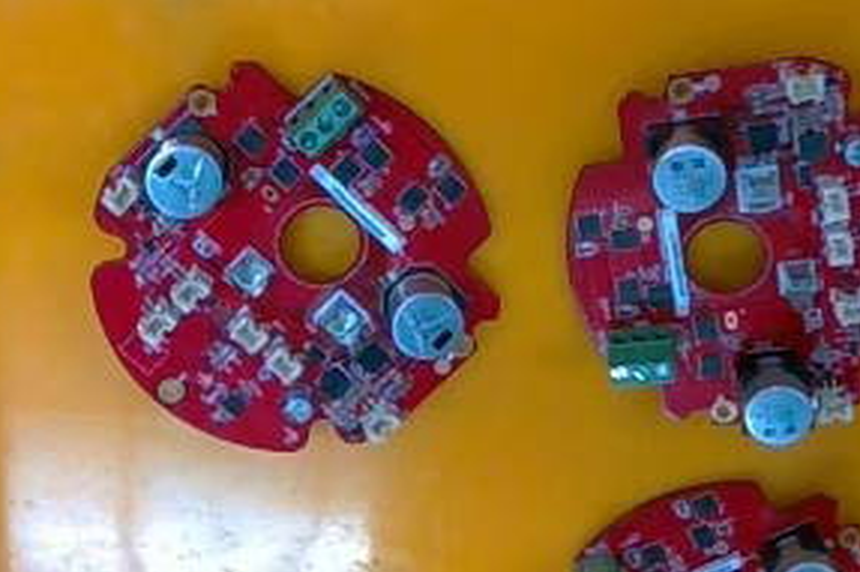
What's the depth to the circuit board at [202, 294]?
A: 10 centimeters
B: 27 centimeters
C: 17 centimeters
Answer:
B
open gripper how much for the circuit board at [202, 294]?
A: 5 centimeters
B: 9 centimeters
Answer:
B
